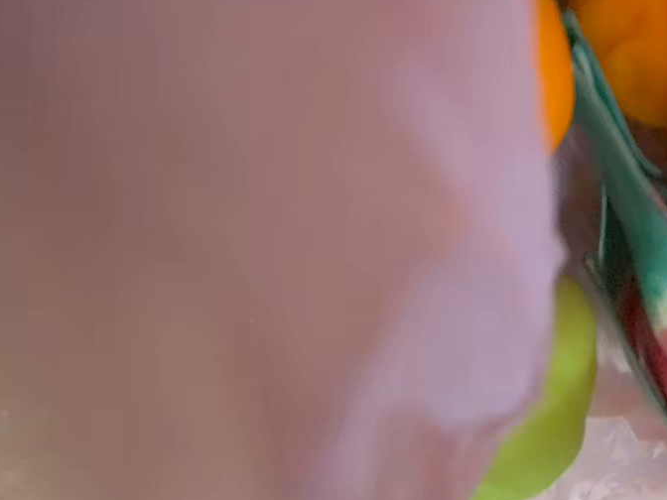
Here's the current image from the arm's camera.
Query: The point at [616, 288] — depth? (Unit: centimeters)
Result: 16.5 cm
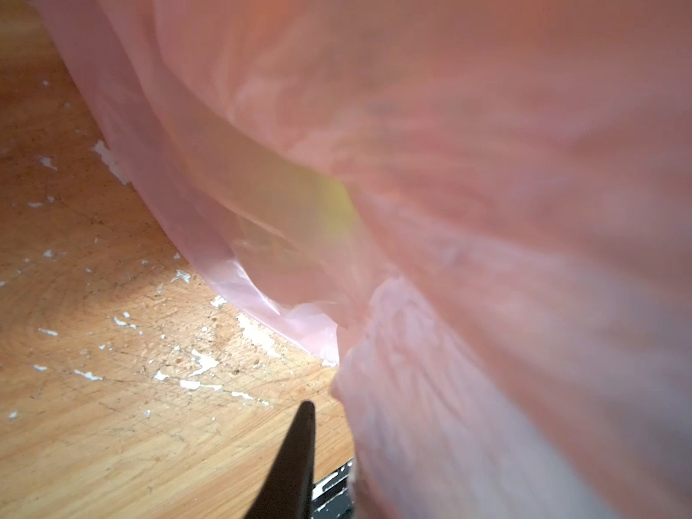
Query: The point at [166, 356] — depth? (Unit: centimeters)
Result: 15.7 cm
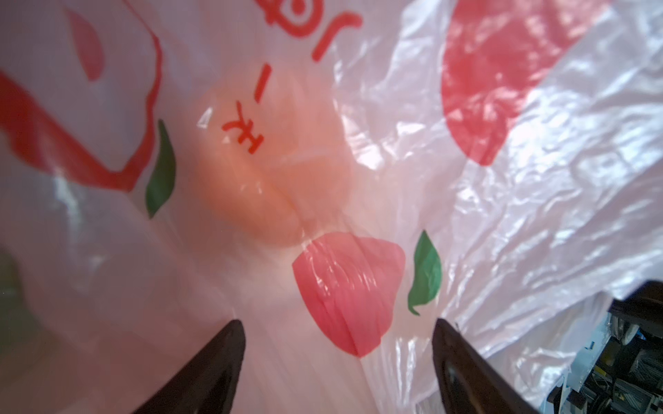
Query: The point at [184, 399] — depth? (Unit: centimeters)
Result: 6.1 cm
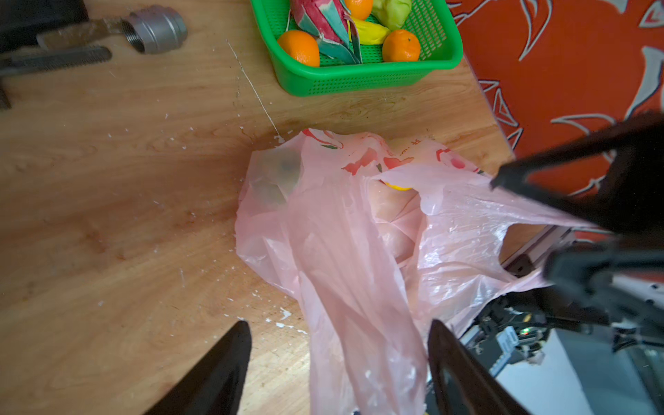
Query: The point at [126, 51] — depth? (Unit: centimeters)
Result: 31.3 cm
